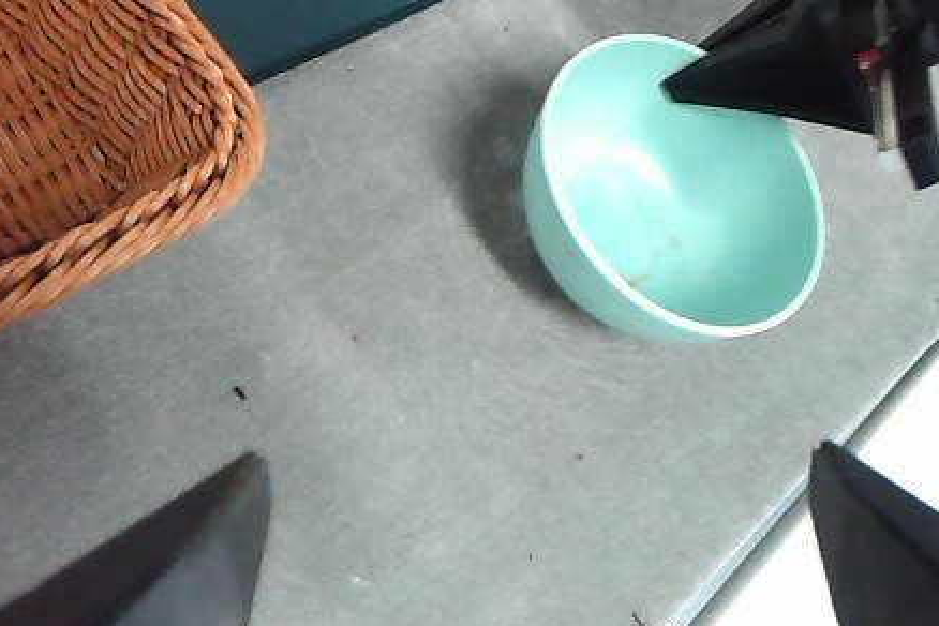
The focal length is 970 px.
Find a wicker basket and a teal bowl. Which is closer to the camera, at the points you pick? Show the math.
Wicker basket: at (95, 127), depth ≈ 32.6 cm
Teal bowl: at (672, 213), depth ≈ 40.7 cm
Comparison: 32.6 < 40.7
Closer: wicker basket
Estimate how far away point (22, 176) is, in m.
0.32
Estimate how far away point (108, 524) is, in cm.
29.2
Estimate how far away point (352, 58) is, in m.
0.39
